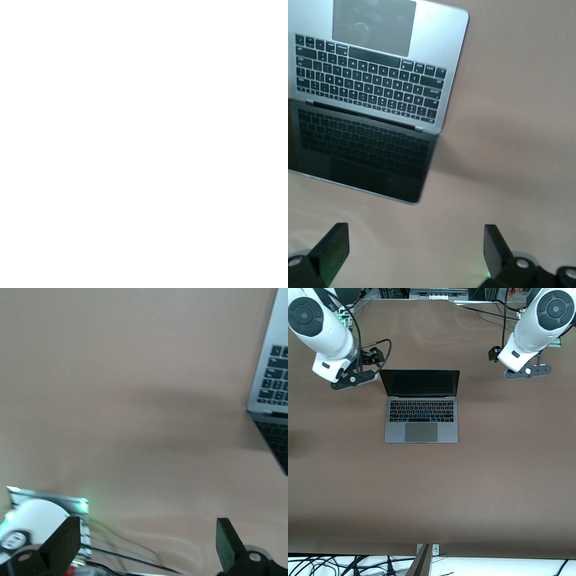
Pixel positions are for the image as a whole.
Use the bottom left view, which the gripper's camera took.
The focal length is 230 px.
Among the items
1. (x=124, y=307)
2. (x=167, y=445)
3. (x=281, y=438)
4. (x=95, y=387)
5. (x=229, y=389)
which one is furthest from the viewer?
(x=167, y=445)

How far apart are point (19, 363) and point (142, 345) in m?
0.232

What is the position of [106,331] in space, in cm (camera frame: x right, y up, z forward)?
(-6.2, 17.1, 40.1)

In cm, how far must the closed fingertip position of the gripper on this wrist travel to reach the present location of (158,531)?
46.1

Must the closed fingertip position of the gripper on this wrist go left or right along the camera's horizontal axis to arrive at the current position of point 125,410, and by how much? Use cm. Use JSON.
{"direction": "left", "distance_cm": 3.8}

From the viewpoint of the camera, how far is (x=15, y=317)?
0.414 meters

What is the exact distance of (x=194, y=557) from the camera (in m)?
0.607

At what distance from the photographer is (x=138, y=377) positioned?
1.400ft

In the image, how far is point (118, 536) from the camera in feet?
2.001

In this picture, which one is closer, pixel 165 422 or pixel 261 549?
pixel 165 422

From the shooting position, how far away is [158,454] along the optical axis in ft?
1.607

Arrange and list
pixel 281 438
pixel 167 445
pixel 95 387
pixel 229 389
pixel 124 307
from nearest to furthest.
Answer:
pixel 281 438 < pixel 124 307 < pixel 229 389 < pixel 95 387 < pixel 167 445

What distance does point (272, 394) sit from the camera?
1.313ft

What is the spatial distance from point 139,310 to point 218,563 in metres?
0.632

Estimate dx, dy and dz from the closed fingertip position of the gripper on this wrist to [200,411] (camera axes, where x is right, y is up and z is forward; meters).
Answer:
(0.103, 0.104, 0.273)

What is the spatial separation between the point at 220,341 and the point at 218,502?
0.350m

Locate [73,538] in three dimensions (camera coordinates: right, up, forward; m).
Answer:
(-0.042, -0.064, 0.142)

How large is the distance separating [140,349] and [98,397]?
0.403ft

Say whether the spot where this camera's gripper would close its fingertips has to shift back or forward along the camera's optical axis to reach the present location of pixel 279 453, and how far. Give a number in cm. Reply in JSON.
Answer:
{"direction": "forward", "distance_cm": 13.4}

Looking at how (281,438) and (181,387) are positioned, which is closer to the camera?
(281,438)

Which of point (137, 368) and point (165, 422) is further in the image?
point (165, 422)

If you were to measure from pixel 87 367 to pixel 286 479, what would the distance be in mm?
466

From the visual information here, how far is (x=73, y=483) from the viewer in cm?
55.4

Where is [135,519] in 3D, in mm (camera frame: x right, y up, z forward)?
(-21, -216, 575)

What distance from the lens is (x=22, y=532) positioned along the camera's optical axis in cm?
51.0

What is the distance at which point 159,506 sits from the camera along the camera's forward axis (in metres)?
0.548

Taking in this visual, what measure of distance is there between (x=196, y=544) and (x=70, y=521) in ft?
1.753
